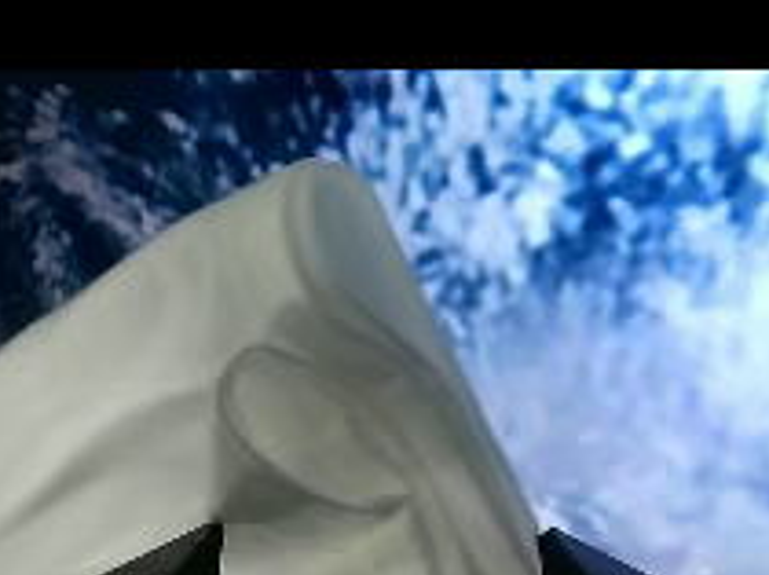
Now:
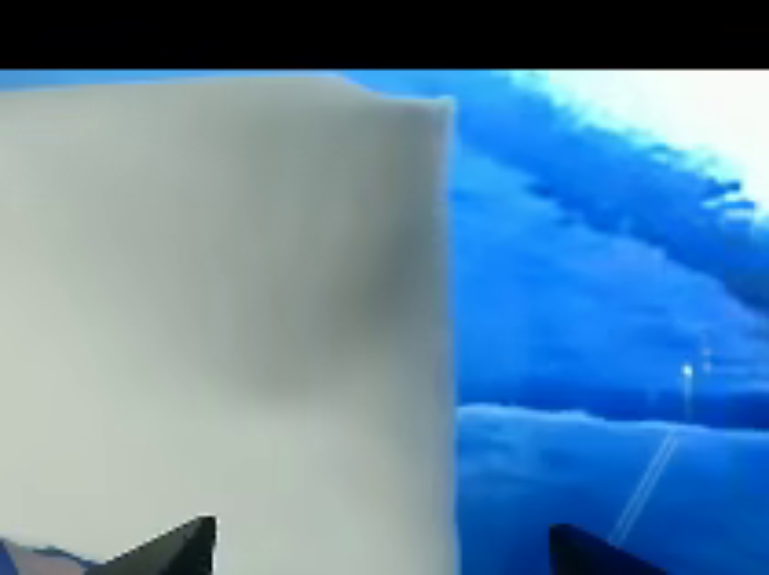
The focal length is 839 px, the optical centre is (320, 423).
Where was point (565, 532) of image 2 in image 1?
on the gripper
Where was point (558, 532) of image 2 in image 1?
on the gripper
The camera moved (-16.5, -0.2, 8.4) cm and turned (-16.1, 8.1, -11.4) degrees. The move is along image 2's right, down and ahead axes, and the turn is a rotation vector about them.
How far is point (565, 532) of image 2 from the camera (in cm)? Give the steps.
Same point in image 1: it moves with the camera, so can't triangulate
Depth by eye ≈ 16.1 cm
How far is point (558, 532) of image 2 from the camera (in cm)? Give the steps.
Same point in image 1: it moves with the camera, so can't triangulate
Depth by eye ≈ 16.6 cm
